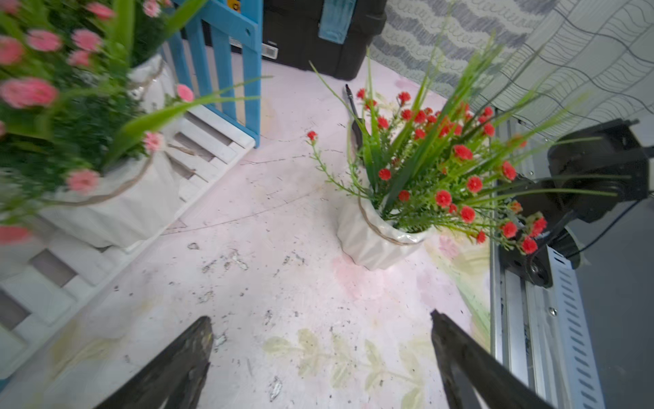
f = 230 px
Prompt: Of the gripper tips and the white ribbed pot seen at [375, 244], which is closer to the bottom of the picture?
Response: The gripper tips.

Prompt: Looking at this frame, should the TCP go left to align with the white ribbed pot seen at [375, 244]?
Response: No.

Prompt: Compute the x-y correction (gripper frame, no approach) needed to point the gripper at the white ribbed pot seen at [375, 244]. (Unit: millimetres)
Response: Right 52 mm, down 50 mm.

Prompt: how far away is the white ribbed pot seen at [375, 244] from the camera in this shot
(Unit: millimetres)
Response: Around 224 mm.

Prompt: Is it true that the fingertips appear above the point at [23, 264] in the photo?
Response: No.

